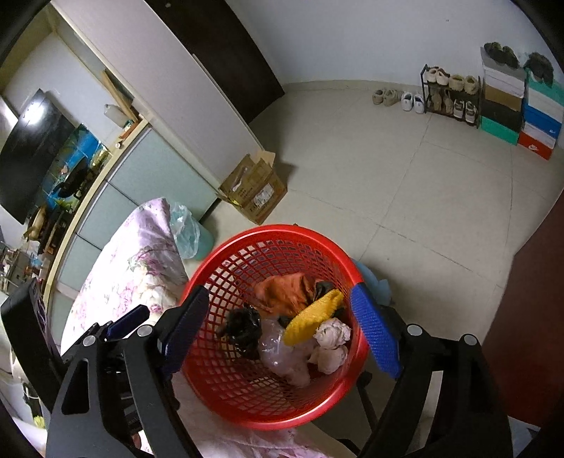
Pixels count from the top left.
* **point x=323, y=166 z-depth:** 1.18 m
* **point x=276, y=93 or point x=204, y=196 nearer camera:** point x=204, y=196
* **3D distance between point x=286, y=301 and point x=323, y=166:** 1.05 m
